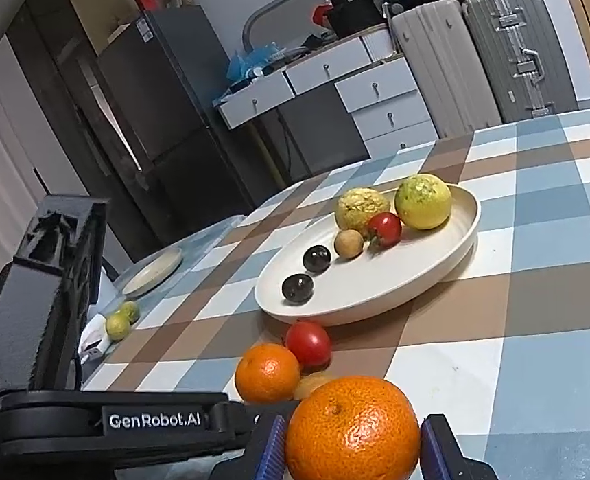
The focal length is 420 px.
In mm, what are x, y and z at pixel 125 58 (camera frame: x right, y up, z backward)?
(-1152, 1258, -2497)

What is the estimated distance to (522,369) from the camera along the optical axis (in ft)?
0.61

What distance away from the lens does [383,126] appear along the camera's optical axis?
2.12m

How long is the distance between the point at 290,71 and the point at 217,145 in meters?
0.68

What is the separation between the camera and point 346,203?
0.41 meters

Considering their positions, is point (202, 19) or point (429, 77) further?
point (202, 19)

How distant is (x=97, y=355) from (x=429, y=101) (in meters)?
1.81

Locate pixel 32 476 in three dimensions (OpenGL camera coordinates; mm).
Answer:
(-82, -64, -93)

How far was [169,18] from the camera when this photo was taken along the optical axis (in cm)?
243.6

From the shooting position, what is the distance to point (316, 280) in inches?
15.28

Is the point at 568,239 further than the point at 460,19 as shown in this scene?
No

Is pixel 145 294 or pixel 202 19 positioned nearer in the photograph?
pixel 145 294

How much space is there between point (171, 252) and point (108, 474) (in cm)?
119.9

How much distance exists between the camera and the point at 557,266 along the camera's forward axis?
244 millimetres

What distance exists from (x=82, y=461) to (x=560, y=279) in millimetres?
273

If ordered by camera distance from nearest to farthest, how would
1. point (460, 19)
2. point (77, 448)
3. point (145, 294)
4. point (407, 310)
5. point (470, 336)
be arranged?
point (77, 448) → point (470, 336) → point (407, 310) → point (145, 294) → point (460, 19)

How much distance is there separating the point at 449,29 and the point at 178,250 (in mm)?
1541

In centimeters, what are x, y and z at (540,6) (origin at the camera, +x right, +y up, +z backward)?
(103.9, 114.4, -147.6)

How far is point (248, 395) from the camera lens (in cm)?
24.2

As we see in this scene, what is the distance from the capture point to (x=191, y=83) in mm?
2474

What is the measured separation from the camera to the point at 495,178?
426 mm

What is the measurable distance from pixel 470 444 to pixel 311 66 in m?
2.18

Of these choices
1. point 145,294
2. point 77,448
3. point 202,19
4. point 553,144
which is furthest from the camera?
point 202,19
